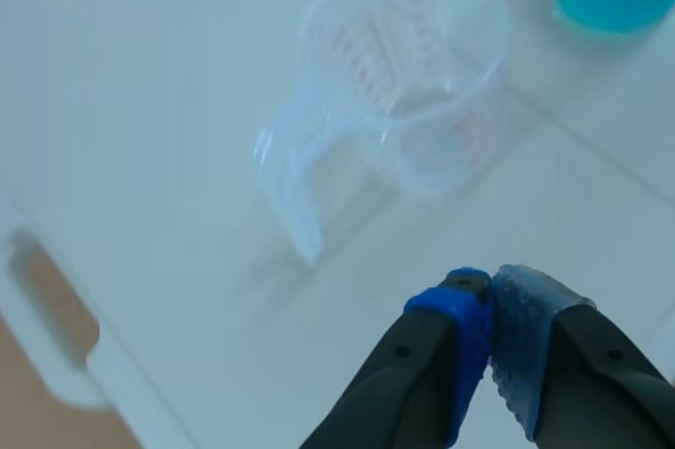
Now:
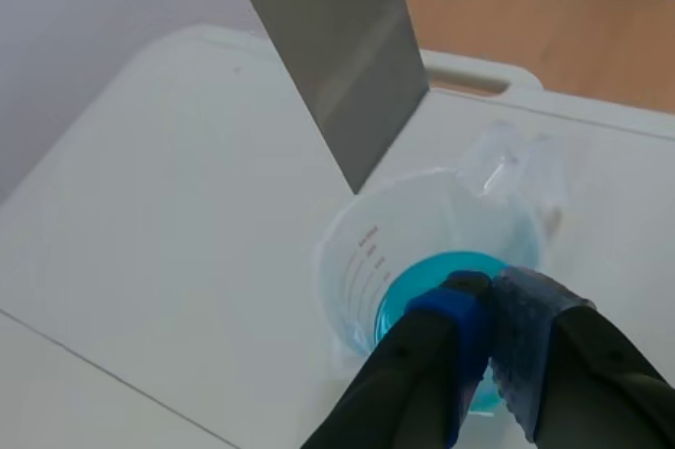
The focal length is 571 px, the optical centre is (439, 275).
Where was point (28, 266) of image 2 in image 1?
out of view
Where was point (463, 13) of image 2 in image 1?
out of view
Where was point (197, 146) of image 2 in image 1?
out of view
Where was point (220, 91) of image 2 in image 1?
out of view
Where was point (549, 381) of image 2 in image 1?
on the gripper
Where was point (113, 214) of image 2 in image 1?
out of view
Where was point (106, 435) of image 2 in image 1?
out of view
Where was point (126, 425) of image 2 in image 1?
out of view
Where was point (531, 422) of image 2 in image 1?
on the gripper
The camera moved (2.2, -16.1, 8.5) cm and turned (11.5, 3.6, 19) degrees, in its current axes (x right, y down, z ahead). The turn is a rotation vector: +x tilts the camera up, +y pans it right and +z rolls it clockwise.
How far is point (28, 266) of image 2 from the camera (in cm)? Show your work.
Match in image 1: out of view, so can't triangulate
Estimated depth ≈ 39.7 cm
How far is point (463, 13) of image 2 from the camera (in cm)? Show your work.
Match in image 1: out of view, so can't triangulate
Estimated depth ≈ 76.1 cm
